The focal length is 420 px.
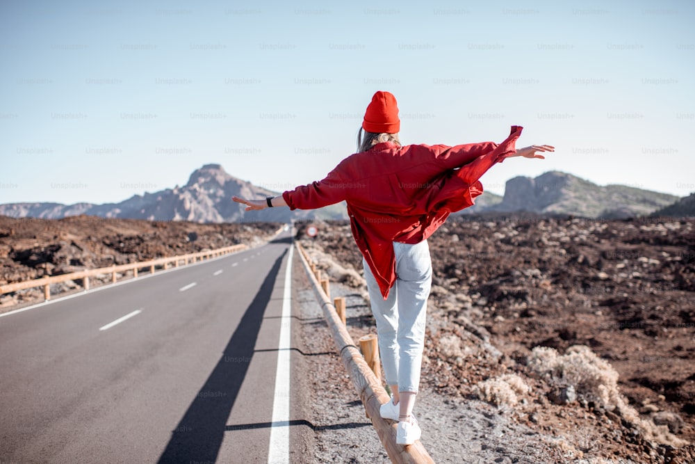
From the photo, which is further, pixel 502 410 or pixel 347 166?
pixel 502 410

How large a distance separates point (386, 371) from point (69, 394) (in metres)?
4.08

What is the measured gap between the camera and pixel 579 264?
856 inches

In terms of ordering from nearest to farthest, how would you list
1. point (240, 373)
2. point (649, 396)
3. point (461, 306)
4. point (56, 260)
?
point (240, 373) → point (649, 396) → point (461, 306) → point (56, 260)

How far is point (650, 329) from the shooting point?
1139 cm

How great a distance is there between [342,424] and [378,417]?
138 centimetres

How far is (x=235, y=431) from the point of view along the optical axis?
3865 millimetres

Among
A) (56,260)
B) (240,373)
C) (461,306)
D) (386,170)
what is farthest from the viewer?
(56,260)

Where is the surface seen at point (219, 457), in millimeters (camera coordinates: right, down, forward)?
(-1040, 1827, 3412)

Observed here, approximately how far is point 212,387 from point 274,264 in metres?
20.3

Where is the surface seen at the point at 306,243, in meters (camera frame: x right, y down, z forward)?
(-4.28, 1.22, 43.53)

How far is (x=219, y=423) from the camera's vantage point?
4.03 meters

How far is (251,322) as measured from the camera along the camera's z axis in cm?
874

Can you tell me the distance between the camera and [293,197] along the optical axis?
2529 mm

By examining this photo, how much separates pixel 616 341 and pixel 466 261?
13763 mm

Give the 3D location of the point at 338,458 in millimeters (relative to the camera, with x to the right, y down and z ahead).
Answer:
(-75, 1816, 3381)

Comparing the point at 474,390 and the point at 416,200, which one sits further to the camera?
the point at 474,390

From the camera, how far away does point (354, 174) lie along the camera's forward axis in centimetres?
248

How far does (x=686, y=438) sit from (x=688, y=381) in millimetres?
2773

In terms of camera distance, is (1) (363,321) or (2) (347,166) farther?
(1) (363,321)

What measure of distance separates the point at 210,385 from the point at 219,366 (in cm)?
70

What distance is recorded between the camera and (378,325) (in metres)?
2.63

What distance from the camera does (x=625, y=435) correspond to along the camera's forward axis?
464 cm
